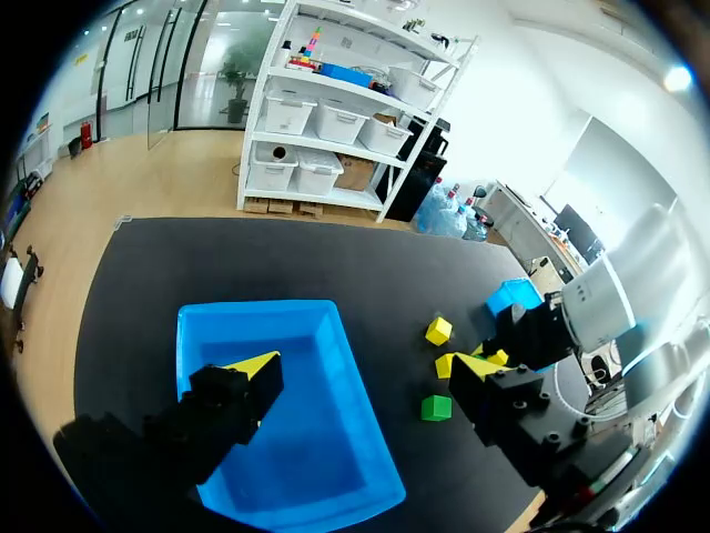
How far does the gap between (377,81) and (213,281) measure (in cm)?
155.9

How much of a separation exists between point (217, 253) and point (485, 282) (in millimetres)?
604

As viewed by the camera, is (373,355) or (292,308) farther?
(373,355)

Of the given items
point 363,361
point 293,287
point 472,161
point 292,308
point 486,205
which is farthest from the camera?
point 486,205

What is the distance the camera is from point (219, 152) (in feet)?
5.750

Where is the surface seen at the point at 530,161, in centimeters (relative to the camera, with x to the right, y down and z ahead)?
(231.1, -153.6, 239.7)

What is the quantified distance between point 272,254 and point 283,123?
114.7cm

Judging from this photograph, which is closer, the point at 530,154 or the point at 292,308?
the point at 292,308

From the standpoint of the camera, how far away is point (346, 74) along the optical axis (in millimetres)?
967

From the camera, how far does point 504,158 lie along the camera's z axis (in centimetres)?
231.0

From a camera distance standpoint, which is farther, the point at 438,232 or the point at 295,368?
the point at 438,232

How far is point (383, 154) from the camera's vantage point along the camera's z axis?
1462 mm

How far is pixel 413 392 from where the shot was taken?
29.0 centimetres

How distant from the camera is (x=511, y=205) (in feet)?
9.137

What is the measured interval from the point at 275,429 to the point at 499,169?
10.602ft

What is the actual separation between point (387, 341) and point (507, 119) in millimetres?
2899

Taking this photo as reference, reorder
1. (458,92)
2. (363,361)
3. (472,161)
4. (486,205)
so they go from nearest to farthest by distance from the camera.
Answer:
1. (363,361)
2. (458,92)
3. (472,161)
4. (486,205)

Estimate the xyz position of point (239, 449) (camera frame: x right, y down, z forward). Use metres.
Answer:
(-0.131, 0.184, 0.163)

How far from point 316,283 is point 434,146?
1715mm

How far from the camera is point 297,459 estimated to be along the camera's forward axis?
18.2cm

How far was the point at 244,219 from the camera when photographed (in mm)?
375

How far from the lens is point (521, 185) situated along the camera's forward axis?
8.936 feet

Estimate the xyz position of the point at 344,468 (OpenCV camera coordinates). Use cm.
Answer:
(-2.4, 21.9, 19.2)
